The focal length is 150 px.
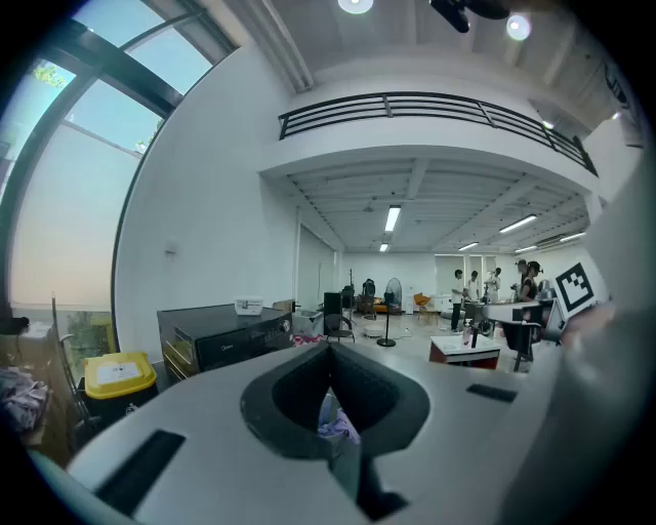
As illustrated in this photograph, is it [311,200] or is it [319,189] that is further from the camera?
[311,200]

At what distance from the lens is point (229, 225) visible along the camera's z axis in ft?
4.64

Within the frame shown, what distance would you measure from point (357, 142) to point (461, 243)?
5.55 m

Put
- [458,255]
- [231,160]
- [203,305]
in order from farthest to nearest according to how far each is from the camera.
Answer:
[458,255] → [231,160] → [203,305]

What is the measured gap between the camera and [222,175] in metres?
1.26

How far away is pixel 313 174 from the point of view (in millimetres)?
2260

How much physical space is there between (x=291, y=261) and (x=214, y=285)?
5.018 ft

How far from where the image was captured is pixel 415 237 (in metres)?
4.74

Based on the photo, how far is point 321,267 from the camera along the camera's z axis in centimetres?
472.6

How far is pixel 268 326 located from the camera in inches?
27.56

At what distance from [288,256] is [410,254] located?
15.563ft

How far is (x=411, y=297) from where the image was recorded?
5.31 metres

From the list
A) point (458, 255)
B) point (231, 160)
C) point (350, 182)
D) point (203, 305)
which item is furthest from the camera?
point (458, 255)

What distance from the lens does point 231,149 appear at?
128.9 centimetres

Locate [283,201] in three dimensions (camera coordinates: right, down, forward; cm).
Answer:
(-71.0, -106.2, 241.7)

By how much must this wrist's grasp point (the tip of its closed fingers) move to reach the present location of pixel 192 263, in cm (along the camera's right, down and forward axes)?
(-111.6, -7.2, 93.8)

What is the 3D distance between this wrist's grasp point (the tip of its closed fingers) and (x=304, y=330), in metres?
2.23

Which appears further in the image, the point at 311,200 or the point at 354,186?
the point at 311,200

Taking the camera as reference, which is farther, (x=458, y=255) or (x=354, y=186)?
(x=458, y=255)

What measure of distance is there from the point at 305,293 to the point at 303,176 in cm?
250.5

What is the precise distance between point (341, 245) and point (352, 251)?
49.1 cm

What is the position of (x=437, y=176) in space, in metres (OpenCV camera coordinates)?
(1.720, -1.374, 1.907)

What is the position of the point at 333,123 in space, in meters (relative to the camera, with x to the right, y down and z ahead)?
(0.104, -1.976, 1.709)

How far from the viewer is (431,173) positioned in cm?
187.8

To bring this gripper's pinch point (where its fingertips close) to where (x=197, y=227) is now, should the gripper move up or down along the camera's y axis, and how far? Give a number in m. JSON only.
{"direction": "up", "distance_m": 0.379}

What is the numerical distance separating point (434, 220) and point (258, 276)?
13.527ft

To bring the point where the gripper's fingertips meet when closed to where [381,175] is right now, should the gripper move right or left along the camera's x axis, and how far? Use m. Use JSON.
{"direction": "right", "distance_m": 0.858}
